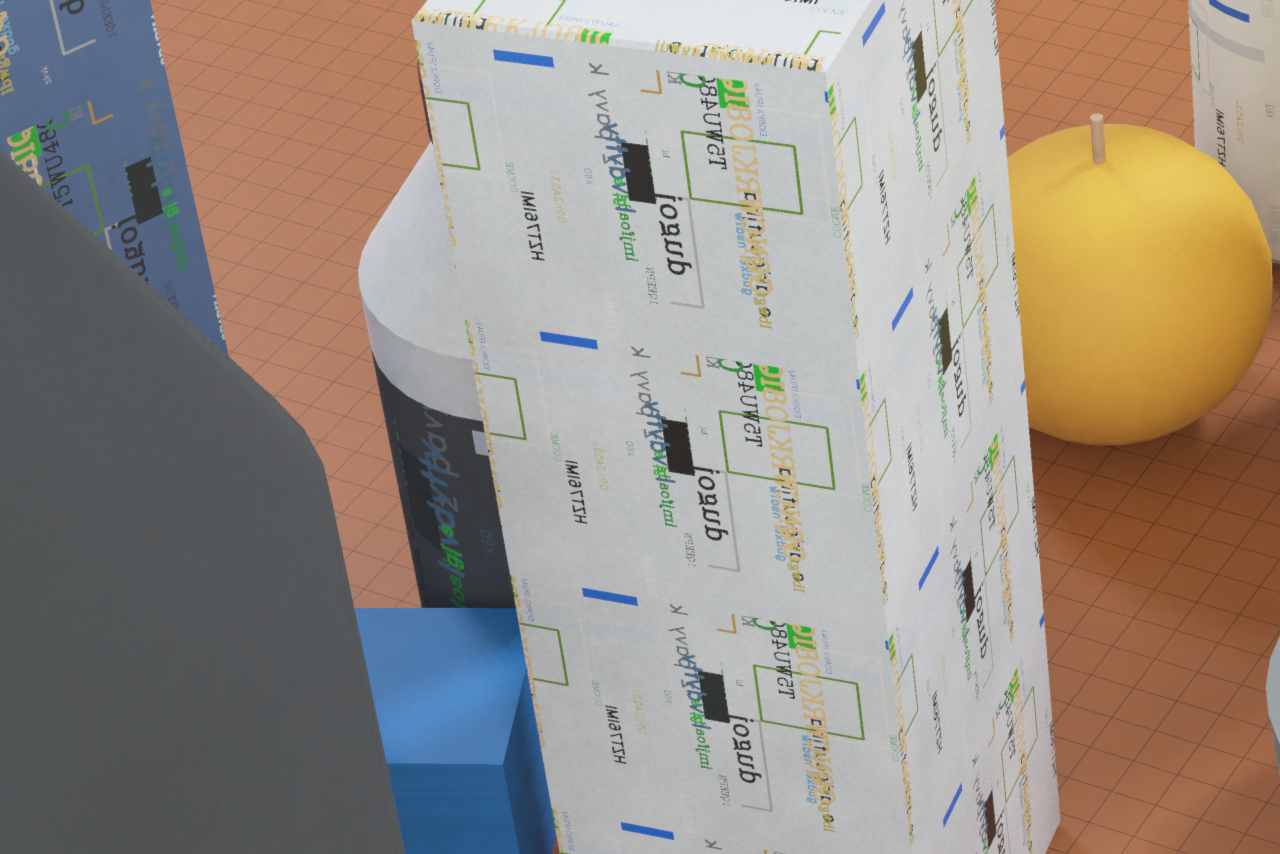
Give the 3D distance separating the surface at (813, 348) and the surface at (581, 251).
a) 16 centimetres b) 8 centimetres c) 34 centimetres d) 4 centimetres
d) 4 centimetres

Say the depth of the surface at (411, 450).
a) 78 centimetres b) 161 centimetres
a) 78 centimetres

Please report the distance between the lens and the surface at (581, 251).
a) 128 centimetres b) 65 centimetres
b) 65 centimetres

